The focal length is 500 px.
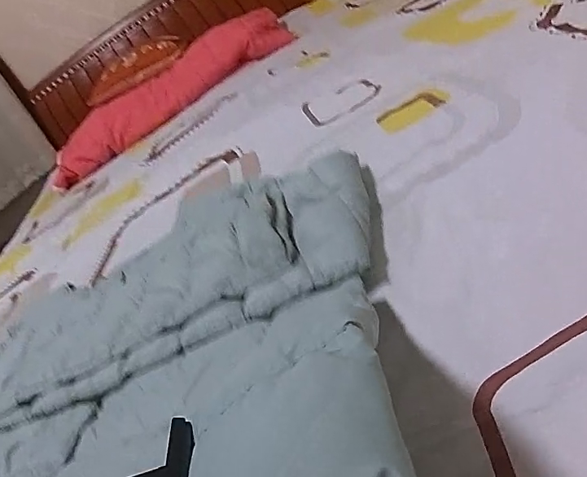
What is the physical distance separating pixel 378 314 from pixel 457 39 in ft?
1.754

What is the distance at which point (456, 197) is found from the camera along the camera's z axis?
366mm

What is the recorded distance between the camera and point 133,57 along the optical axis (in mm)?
1585

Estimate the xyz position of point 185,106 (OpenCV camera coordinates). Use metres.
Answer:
(-0.313, -0.406, 1.455)

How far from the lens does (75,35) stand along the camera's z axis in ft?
6.082

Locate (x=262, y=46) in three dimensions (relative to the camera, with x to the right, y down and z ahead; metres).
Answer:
(-0.074, -0.575, 1.422)

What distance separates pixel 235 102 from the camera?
1080 mm

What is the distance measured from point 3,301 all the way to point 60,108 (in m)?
1.330

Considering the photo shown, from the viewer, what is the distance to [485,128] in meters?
0.427

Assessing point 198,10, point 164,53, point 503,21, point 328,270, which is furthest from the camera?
point 198,10

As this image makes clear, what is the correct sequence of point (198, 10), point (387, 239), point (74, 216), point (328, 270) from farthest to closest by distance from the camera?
point (198, 10) → point (74, 216) → point (387, 239) → point (328, 270)

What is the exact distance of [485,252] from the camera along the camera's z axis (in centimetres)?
30.3

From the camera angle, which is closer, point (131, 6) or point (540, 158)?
point (540, 158)

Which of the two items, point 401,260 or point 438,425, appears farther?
point 401,260

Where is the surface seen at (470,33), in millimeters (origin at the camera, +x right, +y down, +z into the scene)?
(267, -302, 659)

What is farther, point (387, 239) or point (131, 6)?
point (131, 6)

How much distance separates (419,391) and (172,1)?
6.459 feet

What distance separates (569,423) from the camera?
0.187 meters

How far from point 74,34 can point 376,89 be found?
5.549 feet

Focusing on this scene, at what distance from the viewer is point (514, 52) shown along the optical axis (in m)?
0.532

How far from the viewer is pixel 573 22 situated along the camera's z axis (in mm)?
514

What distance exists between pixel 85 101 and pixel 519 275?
2.004 meters

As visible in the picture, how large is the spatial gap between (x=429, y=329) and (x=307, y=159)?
13.58 inches
